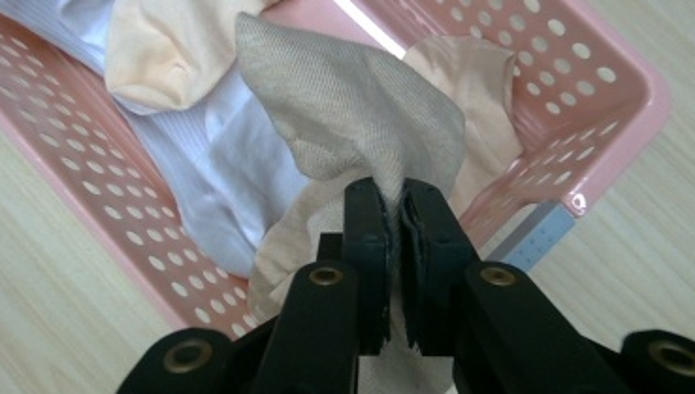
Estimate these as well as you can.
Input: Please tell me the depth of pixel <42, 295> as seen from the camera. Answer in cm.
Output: 25.1 cm
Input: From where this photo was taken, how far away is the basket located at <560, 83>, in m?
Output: 0.203 m
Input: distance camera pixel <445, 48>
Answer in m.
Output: 0.243 m
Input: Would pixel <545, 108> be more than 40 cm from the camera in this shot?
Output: No
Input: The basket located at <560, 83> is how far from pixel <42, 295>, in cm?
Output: 31.9 cm
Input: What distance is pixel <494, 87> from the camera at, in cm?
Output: 22.3 cm
